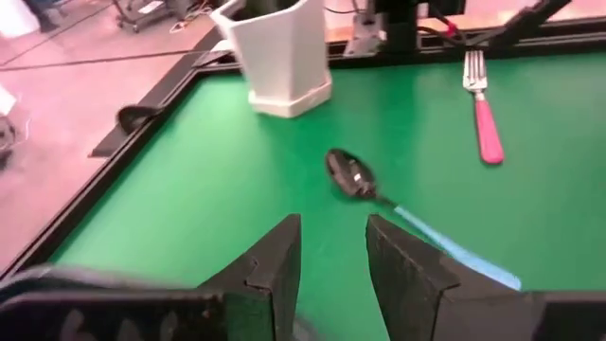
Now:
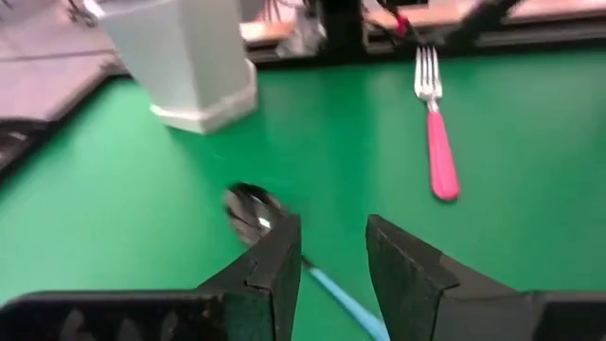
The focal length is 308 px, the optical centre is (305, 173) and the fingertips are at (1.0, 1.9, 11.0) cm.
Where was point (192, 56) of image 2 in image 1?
[293, 56]
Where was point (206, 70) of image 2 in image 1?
[300, 67]
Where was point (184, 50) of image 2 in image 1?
[288, 52]
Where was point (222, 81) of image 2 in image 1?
[309, 76]
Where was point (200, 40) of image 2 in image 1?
[300, 43]
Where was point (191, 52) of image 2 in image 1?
[293, 53]
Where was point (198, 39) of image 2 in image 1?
[299, 43]
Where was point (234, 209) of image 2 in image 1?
[334, 167]
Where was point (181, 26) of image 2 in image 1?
[290, 33]
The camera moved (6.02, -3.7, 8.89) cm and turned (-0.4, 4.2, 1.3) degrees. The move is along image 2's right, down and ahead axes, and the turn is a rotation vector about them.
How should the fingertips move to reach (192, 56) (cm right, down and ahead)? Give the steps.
Match in image 1: (293, 56)
Lens distortion: small
Corrected for the turn = (293, 56) rotated by (0.4, -4.2, -1.3) degrees = (268, 53)
Parallax in x = 268 - 192 = 76 px
Pixels from centre = 268 - 305 = -37 px
Depth = (focal length · move right - pixels from centre · move ahead) / parallax = (308 · 6.02 - (-37) · 8.89) / 76 = (1854.16 - (-328.93)) / 76 = 2183.09 / 76 = 28.7 cm
Right of the camera = (x - centre x) · depth / focal length = (192 - 305) · 28.7 / 308 = -10.5 cm
Down from the camera = (y - centre y) · depth / focal length = (56 - 173) · 28.7 / 308 = -10.9 cm
Offset = (right, down, depth) - fingertips = (-10.5, -10.9, 28.7) - (1.0, 1.9, 11.0) = (-11.5, -12.8, 17.7) cm
Between the fingers? no
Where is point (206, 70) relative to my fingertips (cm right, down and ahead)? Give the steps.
Match in image 1: (300, 67)
Lens distortion: small
Corrected for the turn = (300, 67) rotated by (0.4, -4.2, -1.3) degrees = (275, 65)
Parallax in x = 275 - 206 = 69 px
Pixels from centre = 275 - 305 = -30 px
Depth = (focal length · move right - pixels from centre · move ahead) / parallax = (308 · 6.02 - (-30) · 8.89) / 69 = (1854.16 - (-266.7)) / 69 = 2120.86 / 69 = 30.7 cm
Right of the camera = (x - centre x) · depth / focal length = (206 - 305) · 30.7 / 308 = -9.9 cm
Down from the camera = (y - centre y) · depth / focal length = (70 - 173) · 30.7 / 308 = -10.3 cm
Offset = (right, down, depth) - fingertips = (-9.9, -10.3, 30.7) - (1.0, 1.9, 11.0) = (-10.9, -12.2, 19.7) cm
Between the fingers? no
